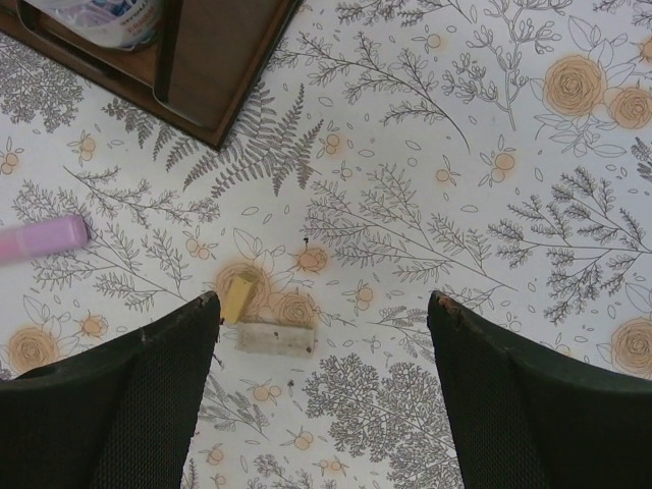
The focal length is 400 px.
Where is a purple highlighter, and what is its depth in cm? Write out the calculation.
Position in the image: (57, 234)
Opposite edges: (38, 222), (45, 255)
Size in pixels = sqrt((45 - 38)^2 + (255 - 222)^2) = 34 px
True size ≈ 2.4 cm
Distance = focal length * true size / size in pixels = 400 * 2.4 / 34 = 28.2 cm
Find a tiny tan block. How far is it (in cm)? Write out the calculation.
Position in the image: (242, 285)
Opposite edges: (228, 321), (248, 273)
Size in pixels = sqrt((248 - 228)^2 + (321 - 273)^2) = 52 px
True size ≈ 3.5 cm
Distance = focal length * true size / size in pixels = 400 * 3.5 / 52 = 26.9 cm
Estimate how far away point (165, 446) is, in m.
0.10
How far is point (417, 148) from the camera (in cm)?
27.3
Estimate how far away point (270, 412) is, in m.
0.29
